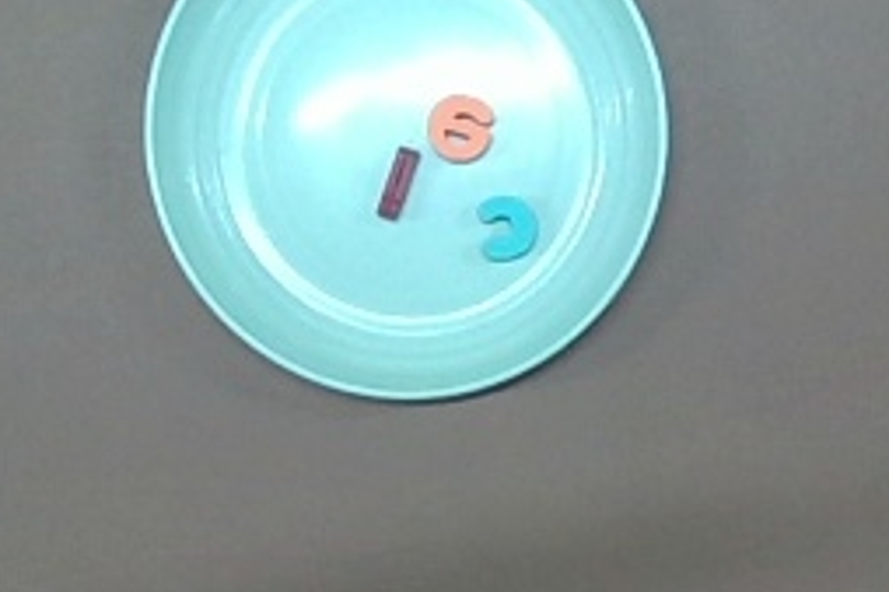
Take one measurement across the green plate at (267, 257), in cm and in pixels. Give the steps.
Actual size ≈ 19.7 cm
Opposite edges: (145, 133), (666, 133)
Size in the image = 666 − 145 = 521 px
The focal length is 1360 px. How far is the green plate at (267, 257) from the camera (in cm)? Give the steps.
Distance = focal length × actual size ÷ size in the image = 1360 × 19.7 ÷ 521 = 51.4 cm
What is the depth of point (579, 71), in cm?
52.1
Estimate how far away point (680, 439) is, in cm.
55.4
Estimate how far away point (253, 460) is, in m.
0.56
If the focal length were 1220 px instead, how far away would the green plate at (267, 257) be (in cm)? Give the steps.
Distance = focal length × actual size ÷ size in the image = 1220 × 19.7 ÷ 521 = 46.1 cm
